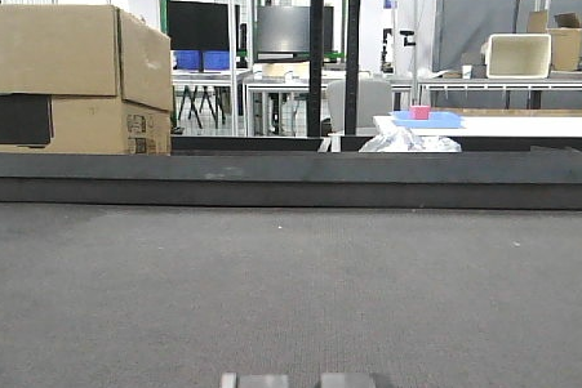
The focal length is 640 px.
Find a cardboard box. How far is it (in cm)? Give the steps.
Position in the image: (54, 79)
Opposite edges: (31, 5), (31, 151)
Apparent span = 151 - 5 = 146 px
Actual span ≈ 21.0 cm
Depth = focal length * actual span / apparent span = 640 * 21.0 / 146 = 92.1 cm
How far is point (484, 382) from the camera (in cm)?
46.8
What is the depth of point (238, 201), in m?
0.966
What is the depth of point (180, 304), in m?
0.610
